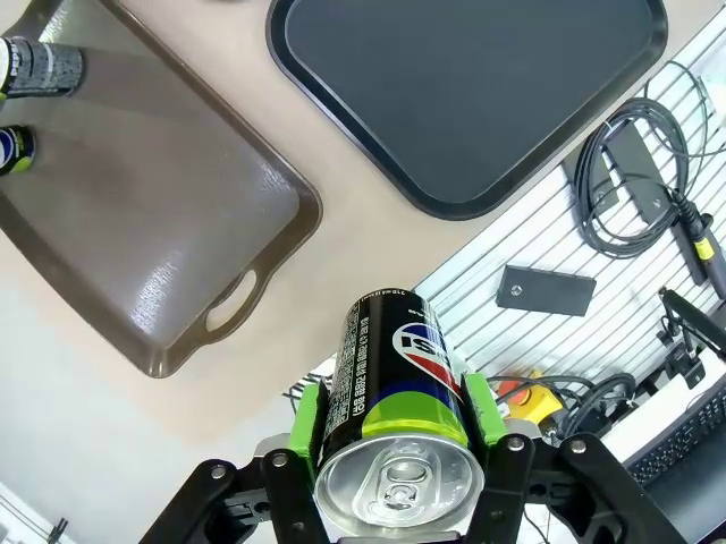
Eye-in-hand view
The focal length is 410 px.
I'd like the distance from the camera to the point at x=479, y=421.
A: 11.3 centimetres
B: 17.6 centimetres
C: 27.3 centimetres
A
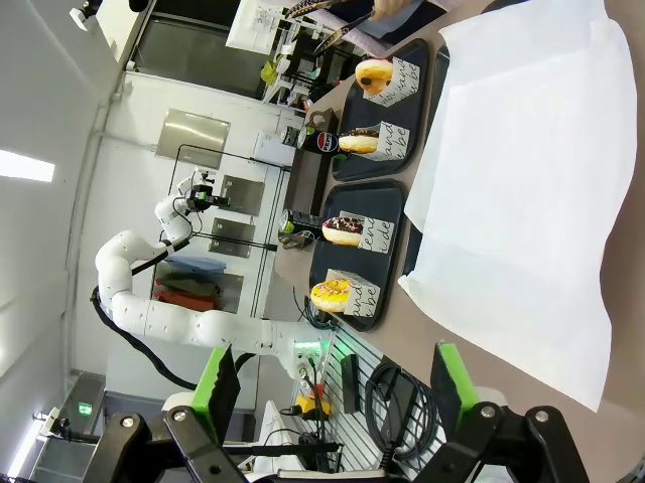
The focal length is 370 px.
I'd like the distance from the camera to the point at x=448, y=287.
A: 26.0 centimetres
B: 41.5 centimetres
B
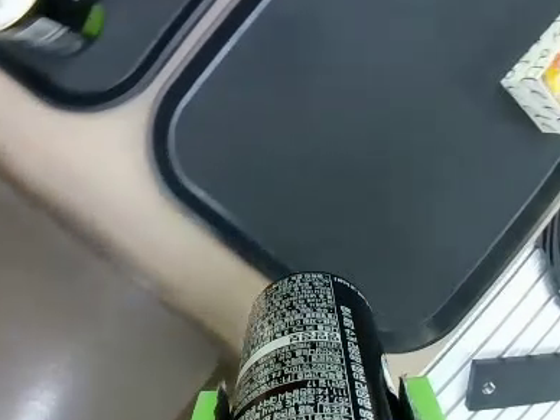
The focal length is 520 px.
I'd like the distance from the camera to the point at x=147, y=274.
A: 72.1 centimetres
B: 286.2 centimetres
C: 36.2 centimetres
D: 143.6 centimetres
C
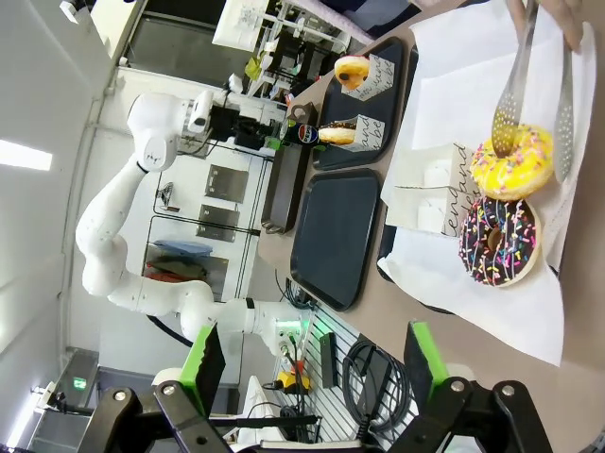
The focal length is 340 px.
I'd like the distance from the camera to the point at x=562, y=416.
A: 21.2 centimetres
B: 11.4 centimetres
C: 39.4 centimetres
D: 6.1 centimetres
A
